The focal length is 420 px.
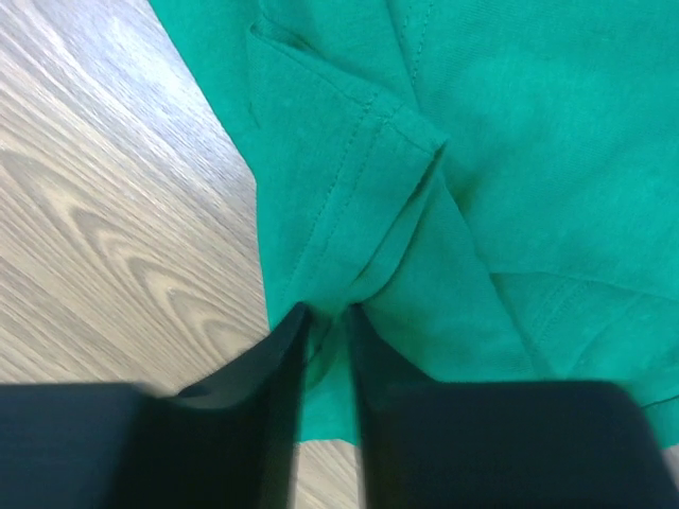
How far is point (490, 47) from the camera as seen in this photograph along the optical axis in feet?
0.410

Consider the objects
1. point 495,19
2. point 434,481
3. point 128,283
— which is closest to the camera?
point 434,481

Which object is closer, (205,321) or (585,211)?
(585,211)

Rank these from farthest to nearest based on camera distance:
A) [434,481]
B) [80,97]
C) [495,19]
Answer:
[80,97]
[495,19]
[434,481]

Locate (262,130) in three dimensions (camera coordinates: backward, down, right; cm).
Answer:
(-12.8, -3.9, -2.4)

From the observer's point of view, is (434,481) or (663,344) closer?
(434,481)

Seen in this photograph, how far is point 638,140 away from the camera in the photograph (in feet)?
0.421

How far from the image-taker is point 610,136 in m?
0.128

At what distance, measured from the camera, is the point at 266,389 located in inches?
3.04

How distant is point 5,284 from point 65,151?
2.97 inches

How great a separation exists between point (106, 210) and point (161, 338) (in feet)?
0.200

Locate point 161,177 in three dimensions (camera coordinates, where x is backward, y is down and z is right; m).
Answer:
(-0.162, -0.031, -0.070)

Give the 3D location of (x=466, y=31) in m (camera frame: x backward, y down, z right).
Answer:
(-0.124, -0.068, 0.037)

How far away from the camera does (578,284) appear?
151 millimetres

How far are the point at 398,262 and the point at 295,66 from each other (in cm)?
6.5

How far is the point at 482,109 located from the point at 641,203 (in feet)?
0.199

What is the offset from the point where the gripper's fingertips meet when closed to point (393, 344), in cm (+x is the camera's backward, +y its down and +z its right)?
(-0.5, 1.2, 2.4)

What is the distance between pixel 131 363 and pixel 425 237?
152 mm

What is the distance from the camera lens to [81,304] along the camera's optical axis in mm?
188

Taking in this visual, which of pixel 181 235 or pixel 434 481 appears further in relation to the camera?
pixel 181 235

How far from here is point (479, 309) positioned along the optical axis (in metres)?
0.147

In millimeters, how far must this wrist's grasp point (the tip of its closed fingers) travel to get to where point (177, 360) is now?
87

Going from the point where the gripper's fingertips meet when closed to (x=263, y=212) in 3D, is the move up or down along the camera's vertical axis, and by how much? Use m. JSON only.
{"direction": "up", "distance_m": 0.034}

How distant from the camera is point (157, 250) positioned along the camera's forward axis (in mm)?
174

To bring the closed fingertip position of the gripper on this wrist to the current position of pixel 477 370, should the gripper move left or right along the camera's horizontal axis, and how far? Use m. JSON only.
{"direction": "right", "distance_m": 0.056}

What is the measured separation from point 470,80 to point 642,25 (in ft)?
0.160

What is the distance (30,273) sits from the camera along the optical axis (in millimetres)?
185
